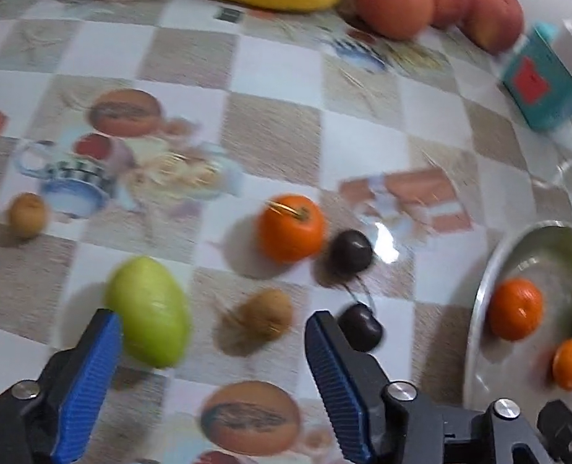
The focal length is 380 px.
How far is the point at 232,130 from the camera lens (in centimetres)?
23.1

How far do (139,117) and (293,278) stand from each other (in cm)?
13.9

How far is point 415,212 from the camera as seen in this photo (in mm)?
240

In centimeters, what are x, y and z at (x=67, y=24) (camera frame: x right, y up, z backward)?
(-17.2, 17.2, -23.8)

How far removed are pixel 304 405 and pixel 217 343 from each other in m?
0.06

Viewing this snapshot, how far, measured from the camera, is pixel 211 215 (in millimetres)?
209

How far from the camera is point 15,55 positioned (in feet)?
0.71

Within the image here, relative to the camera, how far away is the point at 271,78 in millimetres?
253

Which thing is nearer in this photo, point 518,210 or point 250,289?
point 250,289

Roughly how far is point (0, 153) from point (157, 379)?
0.18m

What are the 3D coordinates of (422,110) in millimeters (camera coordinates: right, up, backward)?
(110, 92, -276)

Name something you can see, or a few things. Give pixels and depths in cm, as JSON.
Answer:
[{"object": "brown kiwi", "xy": [258, 313], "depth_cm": 17.4}, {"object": "small kiwi", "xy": [26, 214], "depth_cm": 16.4}, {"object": "green mango", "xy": [149, 318], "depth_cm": 14.9}]

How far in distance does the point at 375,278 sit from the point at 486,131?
180mm

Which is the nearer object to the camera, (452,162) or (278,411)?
(278,411)

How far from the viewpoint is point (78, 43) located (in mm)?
234

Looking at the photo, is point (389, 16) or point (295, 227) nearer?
point (295, 227)

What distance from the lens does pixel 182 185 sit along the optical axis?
21.2cm

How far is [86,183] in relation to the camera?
199 millimetres
